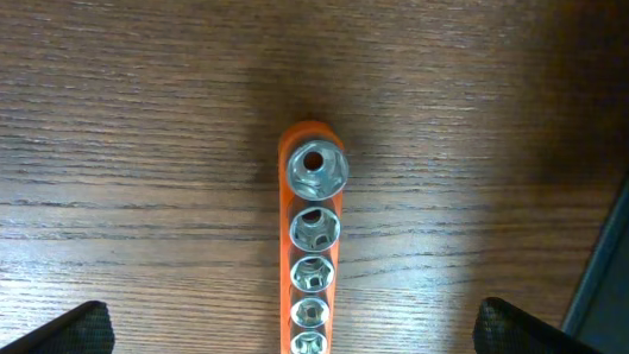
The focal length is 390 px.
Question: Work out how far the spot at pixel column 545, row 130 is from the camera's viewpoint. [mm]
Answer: approximately 122 mm

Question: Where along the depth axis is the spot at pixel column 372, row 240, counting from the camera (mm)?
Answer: approximately 130 mm

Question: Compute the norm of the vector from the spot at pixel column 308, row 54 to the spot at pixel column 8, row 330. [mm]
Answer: approximately 139 mm

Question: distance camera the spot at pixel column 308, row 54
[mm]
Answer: approximately 108 mm

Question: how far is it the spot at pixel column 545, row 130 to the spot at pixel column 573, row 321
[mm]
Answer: approximately 77 mm

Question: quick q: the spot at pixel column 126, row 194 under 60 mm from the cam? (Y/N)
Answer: N

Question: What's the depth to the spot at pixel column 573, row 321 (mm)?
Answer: approximately 147 mm

